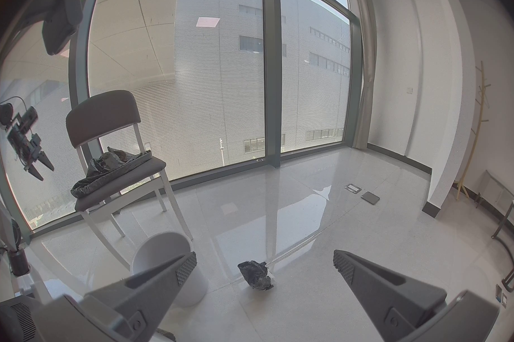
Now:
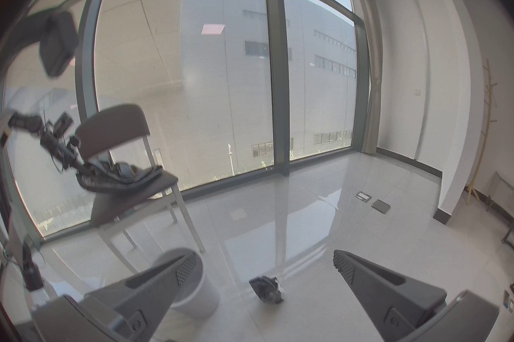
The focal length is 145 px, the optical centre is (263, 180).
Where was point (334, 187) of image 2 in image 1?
[324, 180]
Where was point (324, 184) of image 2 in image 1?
[314, 176]
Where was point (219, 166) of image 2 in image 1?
[209, 156]
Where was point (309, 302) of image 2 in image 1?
[300, 289]
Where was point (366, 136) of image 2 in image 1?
[357, 131]
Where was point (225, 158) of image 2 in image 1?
[216, 152]
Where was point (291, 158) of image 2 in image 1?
[282, 151]
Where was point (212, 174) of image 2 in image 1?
[203, 164]
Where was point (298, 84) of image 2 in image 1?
[291, 77]
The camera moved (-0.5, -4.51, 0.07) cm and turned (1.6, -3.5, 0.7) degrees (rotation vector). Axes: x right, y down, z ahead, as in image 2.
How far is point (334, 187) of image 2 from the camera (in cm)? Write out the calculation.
In image 1: (324, 180)
Lens distortion: small
Corrected for the turn = (324, 180) rotated by (-1.6, 3.5, -0.7) degrees = (335, 183)
Shift in y = 183 − 187 = -4 px, too small to triangulate
Depth ≈ 118.7 cm
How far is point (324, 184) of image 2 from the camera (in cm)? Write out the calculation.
In image 1: (314, 176)
Lens distortion: small
Corrected for the turn = (314, 176) rotated by (-1.6, 3.5, -0.7) degrees = (324, 179)
Shift in y = 179 − 184 = -5 px, too small to triangulate
Depth ≈ 123.9 cm
